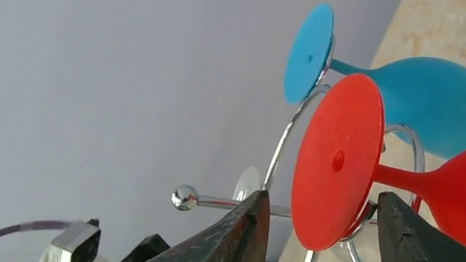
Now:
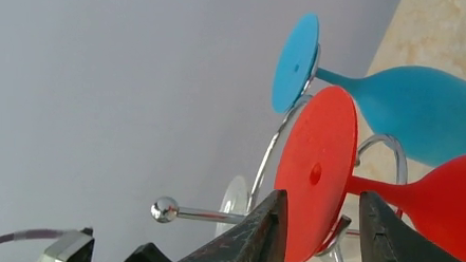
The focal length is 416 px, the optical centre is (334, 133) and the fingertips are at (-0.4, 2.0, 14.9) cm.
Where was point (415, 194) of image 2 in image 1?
[433, 183]
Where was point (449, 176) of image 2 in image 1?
out of view
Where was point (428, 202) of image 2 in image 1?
[446, 191]
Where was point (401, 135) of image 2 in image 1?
[414, 125]
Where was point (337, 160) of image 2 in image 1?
[362, 146]
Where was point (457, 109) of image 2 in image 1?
out of view
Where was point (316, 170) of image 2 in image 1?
[339, 157]
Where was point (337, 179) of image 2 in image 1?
[362, 165]
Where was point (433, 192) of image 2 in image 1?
[451, 181]
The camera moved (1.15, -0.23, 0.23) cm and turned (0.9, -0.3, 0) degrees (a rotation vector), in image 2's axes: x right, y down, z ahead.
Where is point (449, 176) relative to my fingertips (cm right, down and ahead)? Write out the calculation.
Match in image 1: out of view, so can't triangulate
Estimated depth ≈ 19.5 cm
Right of the camera = (x - centre x) * depth / focal length = (449 - 334) * 19.5 / 416 = 5.4 cm
Down from the camera = (y - centre y) * depth / focal length = (176 - 133) * 19.5 / 416 = 2.0 cm
Offset = (right, down, depth) - fingertips = (5.4, 2.0, 19.5) - (-0.4, 2.0, 14.9) = (5.8, 0.0, 4.6) cm
Between the fingers? no
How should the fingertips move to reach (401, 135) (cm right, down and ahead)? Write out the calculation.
Match in image 1: (414, 125)
Lens distortion: small
Without the rotation = (414, 125) rotated by (-0.9, 0.3, 0) degrees = (416, 132)
Disparity in x = 416 - 401 = 15 px
Pixels from centre = 416 - 334 = 82 px
Depth = (focal length * move right - pixels from centre * move ahead) / disparity = (416 * 1.15 - 82 * 0.23) / 15 = (478.4 - 18.86) / 15 = 459.54 / 15 = 30.6 cm
Right of the camera = (x - centre x) * depth / focal length = (401 - 334) * 30.6 / 416 = 4.9 cm
Down from the camera = (y - centre y) * depth / focal length = (135 - 133) * 30.6 / 416 = 0.1 cm
Offset = (right, down, depth) - fingertips = (4.9, 0.1, 30.6) - (-0.4, 2.0, 14.9) = (5.3, -1.9, 15.7) cm
Between the fingers? no
